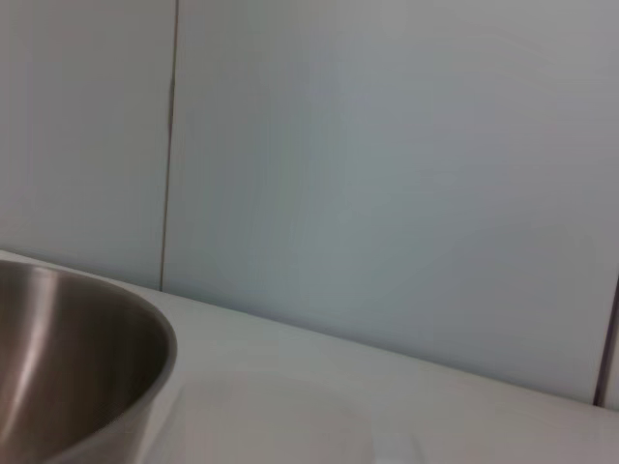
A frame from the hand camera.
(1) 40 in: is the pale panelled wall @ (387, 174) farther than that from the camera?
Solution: no
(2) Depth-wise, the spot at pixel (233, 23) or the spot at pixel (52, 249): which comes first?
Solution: the spot at pixel (233, 23)
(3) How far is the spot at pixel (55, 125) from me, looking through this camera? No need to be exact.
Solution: 25 in
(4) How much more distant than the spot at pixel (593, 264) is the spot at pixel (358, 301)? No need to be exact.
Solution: 3 in
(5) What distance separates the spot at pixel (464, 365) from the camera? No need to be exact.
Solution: 19 in
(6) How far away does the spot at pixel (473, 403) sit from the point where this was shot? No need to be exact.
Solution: 17 in
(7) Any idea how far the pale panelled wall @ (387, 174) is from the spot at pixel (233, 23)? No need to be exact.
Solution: 8 in
